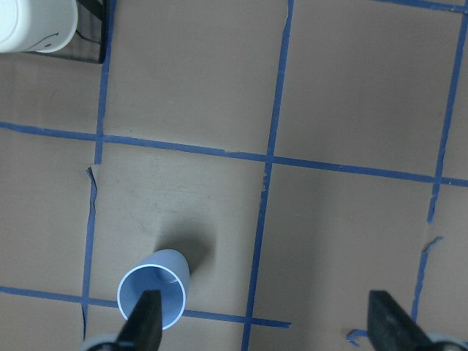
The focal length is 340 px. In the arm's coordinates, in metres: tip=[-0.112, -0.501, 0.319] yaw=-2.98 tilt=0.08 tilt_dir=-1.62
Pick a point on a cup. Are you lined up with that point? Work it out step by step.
Cup: at (147, 278)
Where the gripper would land: (242, 209)
Gap right in the image ≈ -0.133 m
Gap up in the image ≈ -0.089 m
Image right, in the arm's axes = (cos(yaw), sin(yaw)) = (cos(-2.98), sin(-2.98)) = (-0.987, -0.161)
Image up, in the arm's axes = (-sin(yaw), cos(yaw)) = (0.161, -0.987)
Move = gap right × image right + gap up × image up = -0.133 × (-0.987, -0.161) + (-0.089) × (0.161, -0.987) = (0.117, 0.109) m
Goal = tip + move = (-0.112, -0.501) + (0.117, 0.109) = (0.005, -0.392) m
Length of the move = √(0.117² + 0.109²) = 0.160 m
Lined up (within 0.02 m)? 0.160 ≥ 0.02, so no
